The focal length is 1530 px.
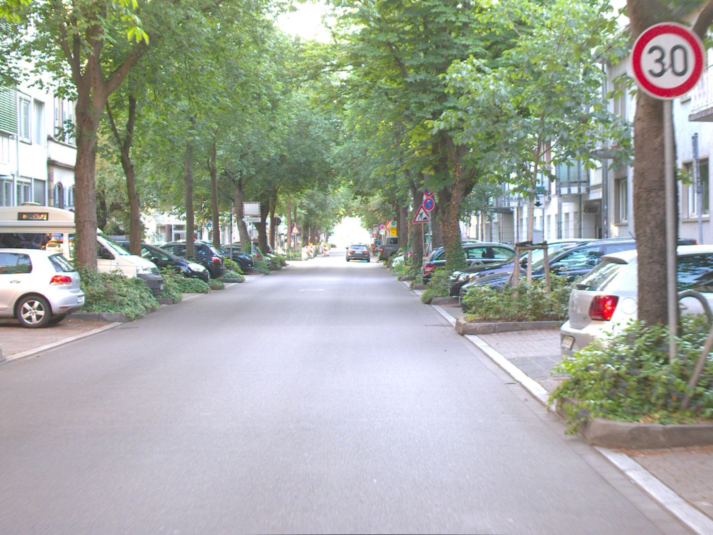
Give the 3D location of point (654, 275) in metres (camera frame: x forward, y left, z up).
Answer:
(12.65, -2.47, -0.07)

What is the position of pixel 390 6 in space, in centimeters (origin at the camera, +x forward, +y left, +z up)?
(3803, -83, 645)

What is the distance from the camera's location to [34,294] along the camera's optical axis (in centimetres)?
2873

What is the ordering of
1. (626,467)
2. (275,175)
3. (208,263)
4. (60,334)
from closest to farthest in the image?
1. (626,467)
2. (60,334)
3. (208,263)
4. (275,175)

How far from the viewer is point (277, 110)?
165 feet

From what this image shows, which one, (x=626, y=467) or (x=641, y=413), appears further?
(x=641, y=413)

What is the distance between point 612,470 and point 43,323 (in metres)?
19.8

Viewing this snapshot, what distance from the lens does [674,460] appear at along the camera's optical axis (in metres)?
10.8

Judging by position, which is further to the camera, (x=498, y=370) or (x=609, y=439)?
(x=498, y=370)

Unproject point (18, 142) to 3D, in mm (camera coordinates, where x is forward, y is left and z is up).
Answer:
(44747, 9891, 3618)

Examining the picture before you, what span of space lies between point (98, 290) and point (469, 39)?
10240mm

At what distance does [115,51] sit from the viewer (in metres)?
33.2

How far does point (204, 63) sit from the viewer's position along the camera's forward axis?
122 ft

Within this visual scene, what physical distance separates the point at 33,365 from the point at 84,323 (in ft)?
31.5

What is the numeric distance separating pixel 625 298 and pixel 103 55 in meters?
20.0

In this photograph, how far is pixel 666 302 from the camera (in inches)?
496

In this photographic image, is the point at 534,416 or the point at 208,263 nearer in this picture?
the point at 534,416

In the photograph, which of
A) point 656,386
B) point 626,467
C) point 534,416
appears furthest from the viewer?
point 534,416

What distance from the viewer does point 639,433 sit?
36.9 ft

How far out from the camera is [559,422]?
1326 cm

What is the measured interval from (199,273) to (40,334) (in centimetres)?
2250

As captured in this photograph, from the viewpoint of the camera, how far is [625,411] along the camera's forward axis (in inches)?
466

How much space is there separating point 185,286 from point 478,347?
61.2 feet
